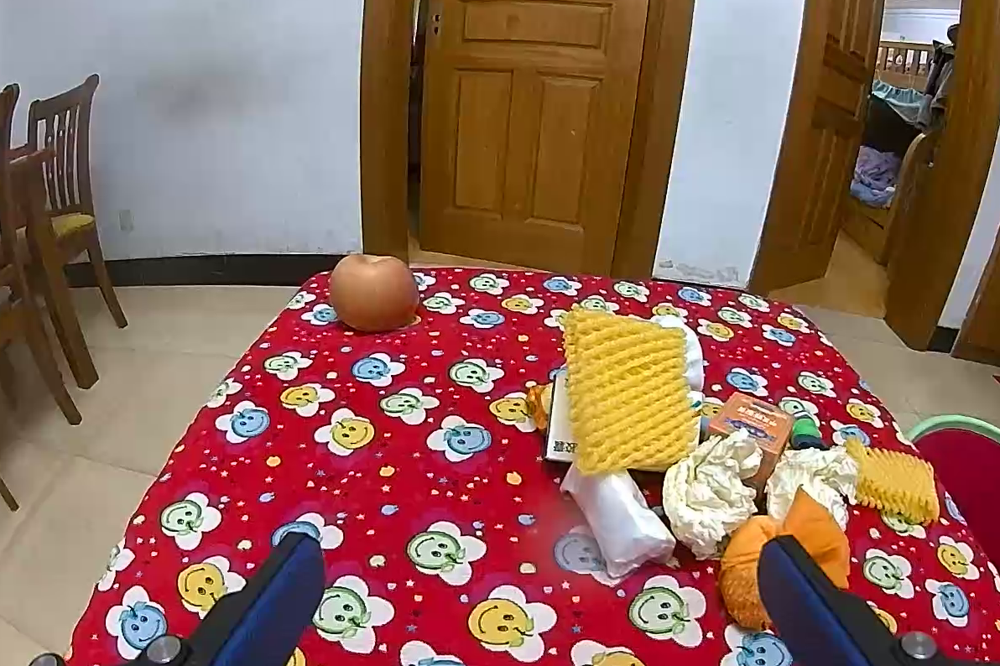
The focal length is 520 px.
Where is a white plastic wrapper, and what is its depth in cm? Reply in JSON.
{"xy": [632, 536], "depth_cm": 23.3}
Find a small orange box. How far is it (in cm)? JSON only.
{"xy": [758, 418], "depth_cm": 28.5}
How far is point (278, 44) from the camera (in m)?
1.196
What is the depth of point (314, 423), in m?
0.310
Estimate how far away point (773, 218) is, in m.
1.547
